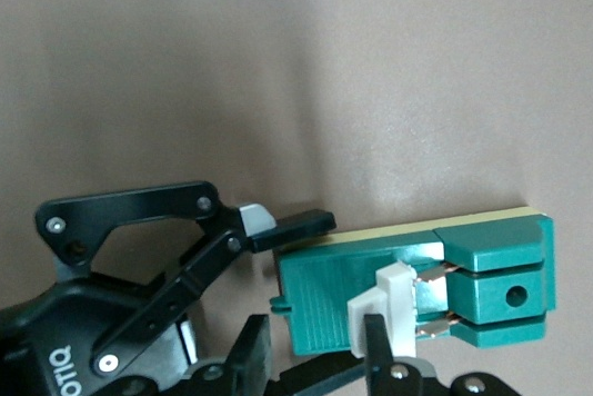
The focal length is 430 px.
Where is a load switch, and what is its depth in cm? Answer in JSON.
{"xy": [492, 255], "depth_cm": 16.4}
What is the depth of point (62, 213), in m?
0.148
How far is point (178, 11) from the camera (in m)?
0.188
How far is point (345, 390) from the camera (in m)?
0.222
